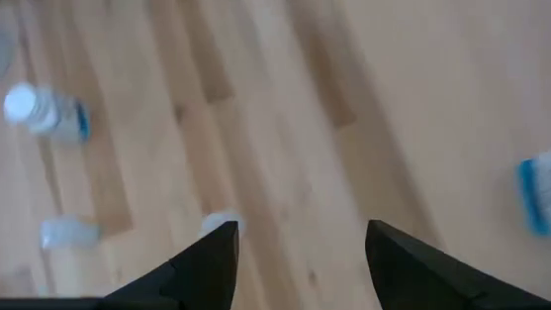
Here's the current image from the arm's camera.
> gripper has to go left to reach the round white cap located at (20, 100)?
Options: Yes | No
Yes
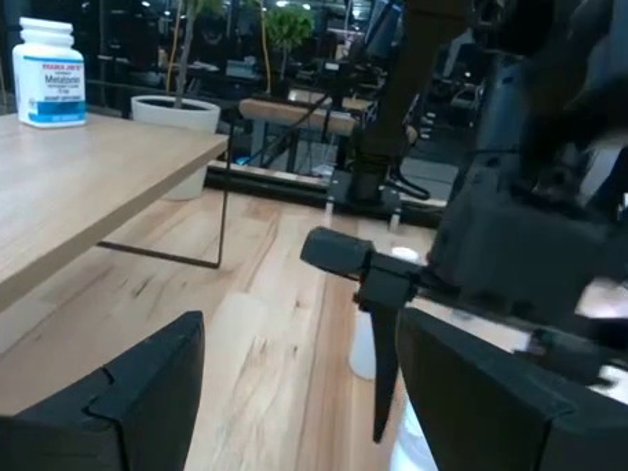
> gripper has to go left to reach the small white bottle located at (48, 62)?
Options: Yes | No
Yes
